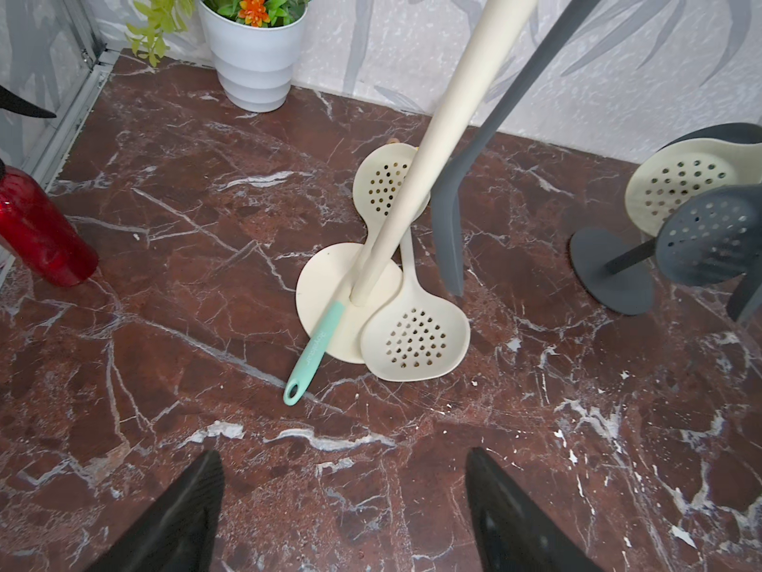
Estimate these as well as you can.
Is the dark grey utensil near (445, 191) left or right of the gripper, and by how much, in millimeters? Right 65 mm.
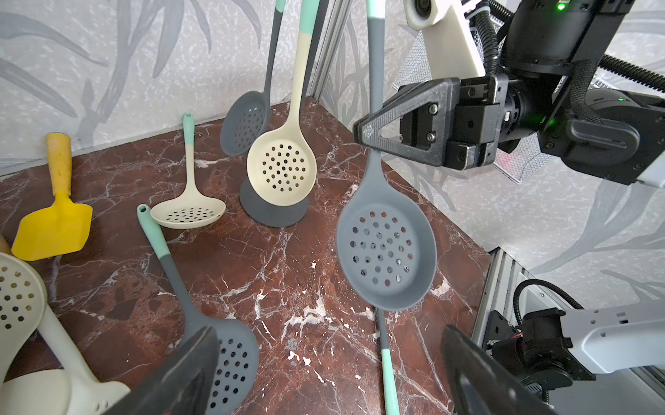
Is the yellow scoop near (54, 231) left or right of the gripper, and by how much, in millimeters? Left 366 mm.
